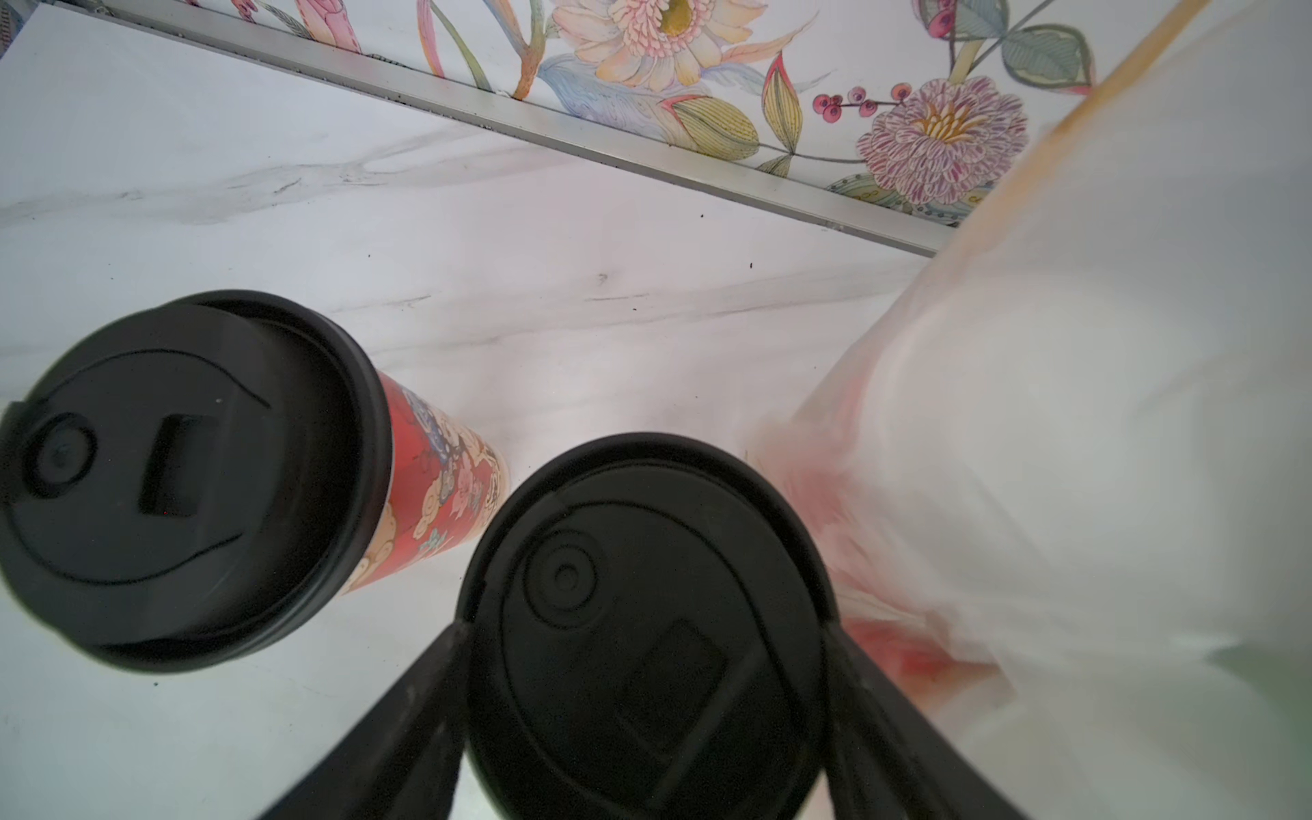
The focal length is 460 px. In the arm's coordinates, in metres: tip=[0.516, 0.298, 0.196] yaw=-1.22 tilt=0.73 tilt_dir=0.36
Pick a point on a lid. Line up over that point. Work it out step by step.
Lid: pixel (649, 596)
Where the gripper would land: (643, 654)
Error right in the picture ≈ 0.001 m
Error up in the picture ≈ 0.011 m
Picture right, in the arm's axes = (cos(yaw), sin(yaw)) = (cos(-1.22), sin(-1.22)) = (0.344, -0.939)
Picture up, in the arm's axes = (-sin(yaw), cos(yaw)) = (0.939, 0.344)
Move = error right × picture right + error up × picture up = 0.001 × (0.344, -0.939) + 0.011 × (0.939, 0.344) = (0.011, 0.003) m
Goal = tip + move = (0.516, 0.298) + (0.011, 0.003) = (0.527, 0.301) m
Distance to move = √(0.011² + 0.003²) = 0.011 m
Already lined up (within 0.02 m)? 0.011 < 0.02, so yes
